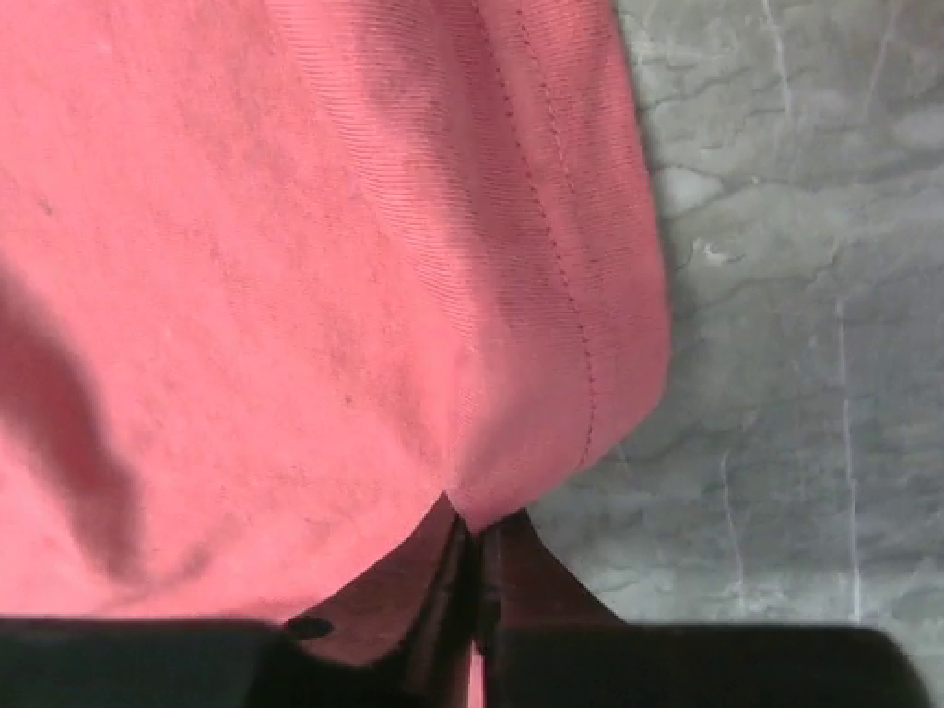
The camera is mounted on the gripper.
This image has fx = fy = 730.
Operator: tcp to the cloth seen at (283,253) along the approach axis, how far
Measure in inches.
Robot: 1.1 in
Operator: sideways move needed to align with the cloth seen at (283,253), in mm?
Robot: 38 mm to the left
